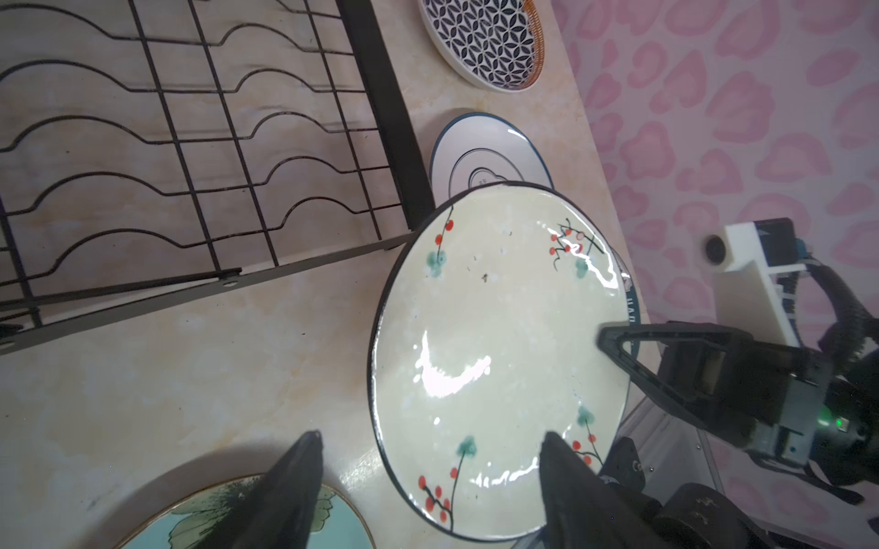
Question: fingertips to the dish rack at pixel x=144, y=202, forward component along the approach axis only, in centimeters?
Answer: 15.0 cm

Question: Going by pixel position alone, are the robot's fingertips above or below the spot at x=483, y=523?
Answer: above

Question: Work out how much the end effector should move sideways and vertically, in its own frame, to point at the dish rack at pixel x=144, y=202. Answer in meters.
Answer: left by 0.198 m, up by 0.033 m

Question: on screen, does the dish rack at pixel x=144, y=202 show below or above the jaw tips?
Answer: above

